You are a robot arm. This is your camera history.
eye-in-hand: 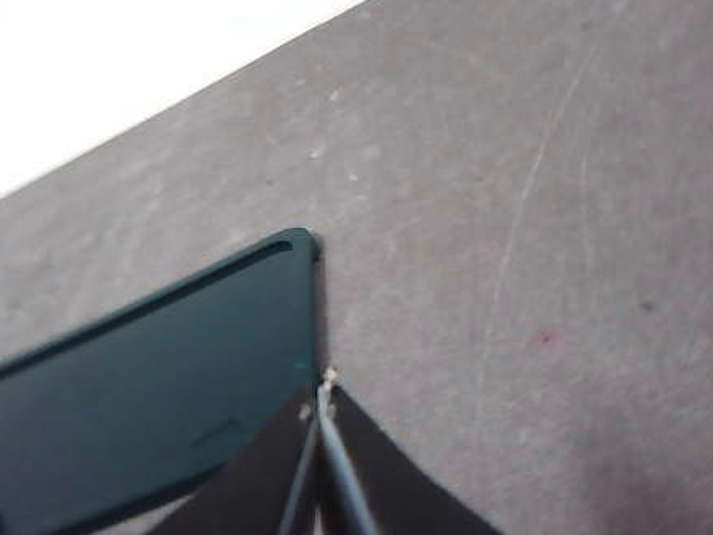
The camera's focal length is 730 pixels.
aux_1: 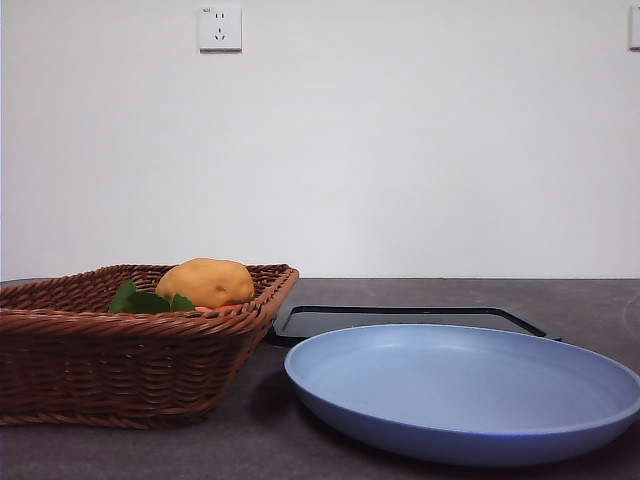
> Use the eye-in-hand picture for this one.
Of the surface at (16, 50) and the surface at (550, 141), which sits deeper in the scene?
surface at (16, 50)
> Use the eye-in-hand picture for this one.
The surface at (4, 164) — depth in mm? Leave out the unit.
787
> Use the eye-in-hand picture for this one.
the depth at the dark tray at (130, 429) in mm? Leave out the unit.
353
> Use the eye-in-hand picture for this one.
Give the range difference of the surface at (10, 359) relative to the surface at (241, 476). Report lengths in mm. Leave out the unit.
377
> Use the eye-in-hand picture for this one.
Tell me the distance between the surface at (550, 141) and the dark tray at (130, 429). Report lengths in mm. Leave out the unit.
258
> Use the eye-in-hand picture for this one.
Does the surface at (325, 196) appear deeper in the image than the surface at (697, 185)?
Yes.
